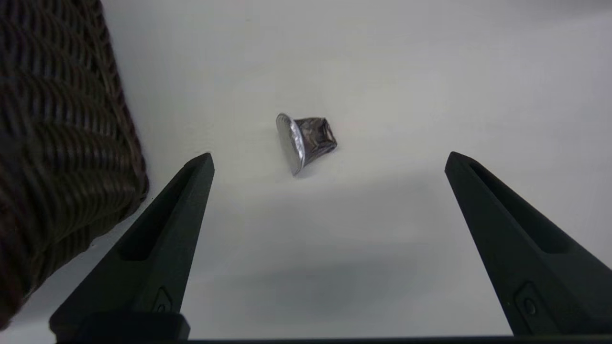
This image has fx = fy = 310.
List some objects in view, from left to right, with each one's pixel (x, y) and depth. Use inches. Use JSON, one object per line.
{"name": "brown wicker basket", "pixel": [72, 164], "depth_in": 5.2}
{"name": "silver coffee capsule", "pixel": [303, 141], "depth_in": 6.5}

